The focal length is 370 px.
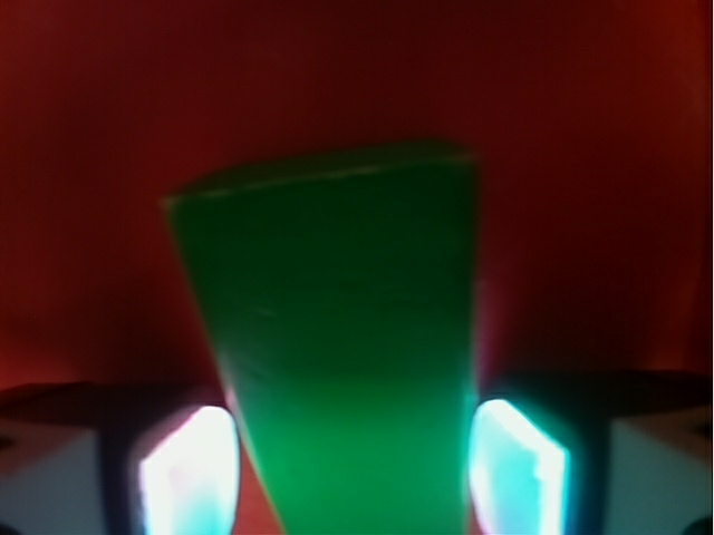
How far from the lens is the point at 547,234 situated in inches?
2.62

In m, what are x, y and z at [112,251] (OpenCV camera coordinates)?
(-0.041, -0.004, 0.065)

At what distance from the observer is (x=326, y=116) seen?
56mm

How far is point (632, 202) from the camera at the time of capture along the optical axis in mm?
64

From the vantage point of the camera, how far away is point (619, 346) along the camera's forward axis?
2.93 inches

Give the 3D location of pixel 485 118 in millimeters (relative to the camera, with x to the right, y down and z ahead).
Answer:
(25, -26, 60)

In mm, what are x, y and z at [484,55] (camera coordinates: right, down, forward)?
(23, -35, 57)

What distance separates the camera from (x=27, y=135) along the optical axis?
6.4 centimetres

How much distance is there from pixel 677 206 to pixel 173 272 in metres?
0.096

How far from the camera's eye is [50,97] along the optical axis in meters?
0.062

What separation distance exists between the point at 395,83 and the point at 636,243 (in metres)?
0.055

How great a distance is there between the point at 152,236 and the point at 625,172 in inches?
3.37

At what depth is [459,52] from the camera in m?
0.057

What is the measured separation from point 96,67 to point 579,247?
0.093m

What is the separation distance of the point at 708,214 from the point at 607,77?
0.115ft

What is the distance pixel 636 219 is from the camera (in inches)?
2.56

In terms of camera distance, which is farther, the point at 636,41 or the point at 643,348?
the point at 643,348

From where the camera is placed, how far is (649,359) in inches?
2.98
